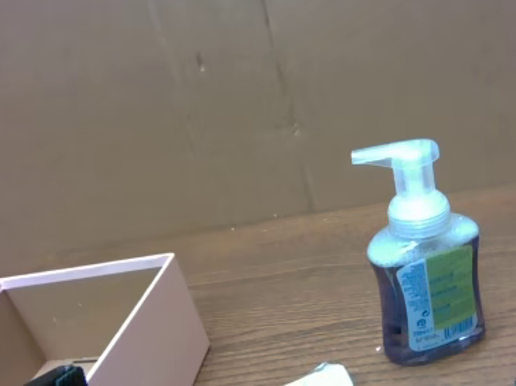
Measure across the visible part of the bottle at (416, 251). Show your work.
Real size ≈ 7.8 cm
Opposite edges: (369, 259), (477, 241)
Apparent size = sqrt((477 - 369)^2 + (259 - 241)^2) = 109 px
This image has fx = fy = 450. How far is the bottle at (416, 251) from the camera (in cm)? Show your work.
Distance = focal length * real size / apparent size = 450 * 7.8 / 109 = 32.2 cm
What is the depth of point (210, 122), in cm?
60.2
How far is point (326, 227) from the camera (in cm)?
59.6
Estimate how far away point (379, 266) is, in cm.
31.3
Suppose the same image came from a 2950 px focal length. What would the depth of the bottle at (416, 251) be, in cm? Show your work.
Distance = focal length * real size / apparent size = 2950 * 7.8 / 109 = 211.1 cm
